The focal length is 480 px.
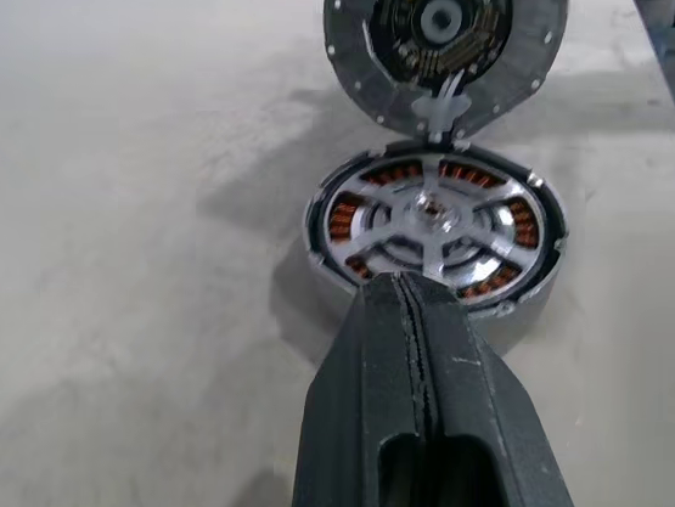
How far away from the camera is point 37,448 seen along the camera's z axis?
15.5 cm

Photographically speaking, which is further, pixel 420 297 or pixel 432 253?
pixel 432 253

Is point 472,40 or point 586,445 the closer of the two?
point 586,445

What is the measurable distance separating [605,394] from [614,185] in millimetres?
111

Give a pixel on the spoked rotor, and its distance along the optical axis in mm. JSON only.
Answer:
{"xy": [431, 215], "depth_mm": 174}

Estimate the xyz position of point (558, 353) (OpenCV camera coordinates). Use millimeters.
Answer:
(75, 34, 160)

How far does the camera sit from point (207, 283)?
195mm

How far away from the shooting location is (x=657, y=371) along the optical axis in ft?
0.501

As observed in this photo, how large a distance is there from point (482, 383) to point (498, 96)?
6.20 inches

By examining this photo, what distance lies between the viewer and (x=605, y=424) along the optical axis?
142 mm

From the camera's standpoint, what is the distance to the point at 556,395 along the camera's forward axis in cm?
15.0

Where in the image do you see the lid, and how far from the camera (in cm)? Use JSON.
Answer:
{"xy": [448, 27], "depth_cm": 18.3}

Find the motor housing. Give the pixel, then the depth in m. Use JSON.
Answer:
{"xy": [524, 218], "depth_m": 0.172}

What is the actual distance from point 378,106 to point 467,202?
5.9cm

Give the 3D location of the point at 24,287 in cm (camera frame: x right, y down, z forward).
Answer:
(-13.2, 1.4, 20.3)

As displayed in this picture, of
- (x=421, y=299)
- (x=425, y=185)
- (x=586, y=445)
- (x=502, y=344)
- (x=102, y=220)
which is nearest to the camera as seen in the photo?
(x=421, y=299)

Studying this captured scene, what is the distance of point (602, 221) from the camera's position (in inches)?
7.92

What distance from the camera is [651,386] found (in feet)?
0.490

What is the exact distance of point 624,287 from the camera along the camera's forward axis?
0.579ft

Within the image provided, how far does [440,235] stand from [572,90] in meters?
0.174
